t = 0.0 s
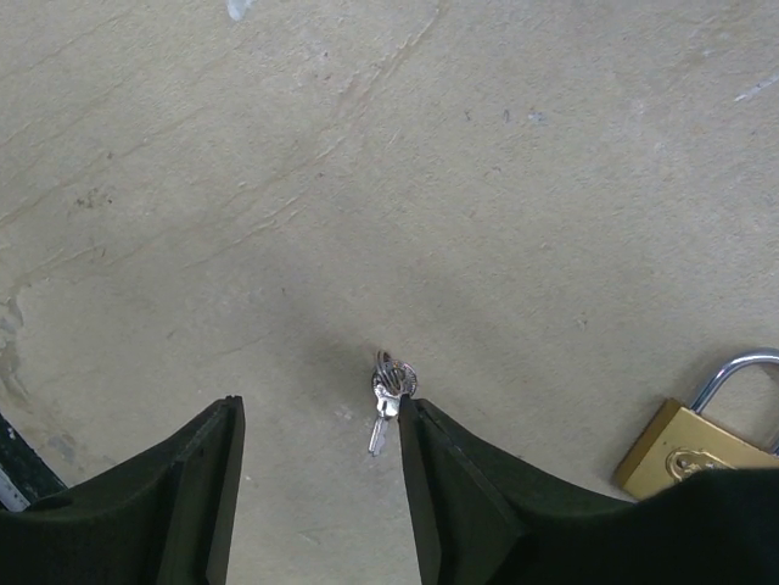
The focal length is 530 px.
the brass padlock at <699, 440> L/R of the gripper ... right
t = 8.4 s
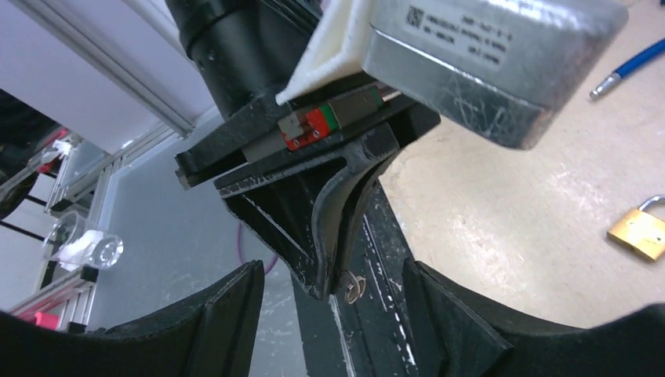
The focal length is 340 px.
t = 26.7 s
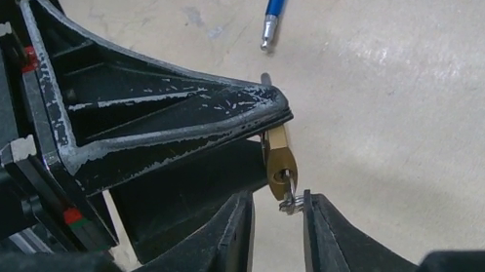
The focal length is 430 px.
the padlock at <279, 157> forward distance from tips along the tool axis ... 2cm
